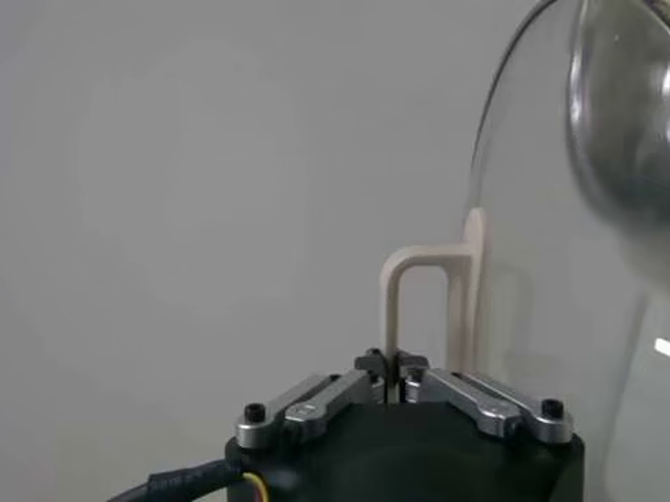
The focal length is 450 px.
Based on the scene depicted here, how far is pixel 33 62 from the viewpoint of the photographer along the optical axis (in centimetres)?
60.1

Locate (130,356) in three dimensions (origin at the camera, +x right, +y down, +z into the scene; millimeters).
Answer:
(-304, 158, 686)

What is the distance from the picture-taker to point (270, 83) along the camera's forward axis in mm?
560

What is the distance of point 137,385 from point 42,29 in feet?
1.637

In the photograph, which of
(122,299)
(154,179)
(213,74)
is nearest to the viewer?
(213,74)

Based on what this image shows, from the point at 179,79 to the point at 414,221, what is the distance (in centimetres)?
34.6

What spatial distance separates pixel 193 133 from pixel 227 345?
297 millimetres

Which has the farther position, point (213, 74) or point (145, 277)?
point (145, 277)

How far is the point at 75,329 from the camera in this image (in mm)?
686

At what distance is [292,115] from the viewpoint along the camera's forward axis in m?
0.564

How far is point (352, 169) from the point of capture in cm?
56.7

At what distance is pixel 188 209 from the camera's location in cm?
61.7

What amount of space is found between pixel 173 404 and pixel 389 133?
511mm

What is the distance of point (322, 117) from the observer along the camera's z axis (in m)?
0.558

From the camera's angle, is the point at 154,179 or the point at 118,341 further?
the point at 118,341

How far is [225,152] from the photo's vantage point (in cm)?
59.0

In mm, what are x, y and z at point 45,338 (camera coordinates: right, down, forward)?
(-431, 132, 695)
